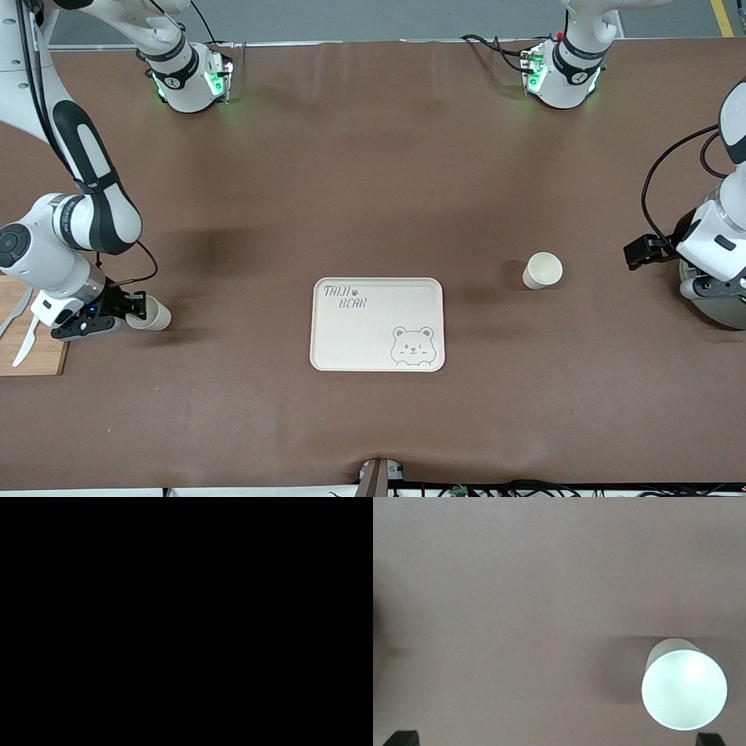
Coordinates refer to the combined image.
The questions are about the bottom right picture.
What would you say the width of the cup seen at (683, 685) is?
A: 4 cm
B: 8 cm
B: 8 cm
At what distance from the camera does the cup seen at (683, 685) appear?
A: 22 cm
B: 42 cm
B: 42 cm
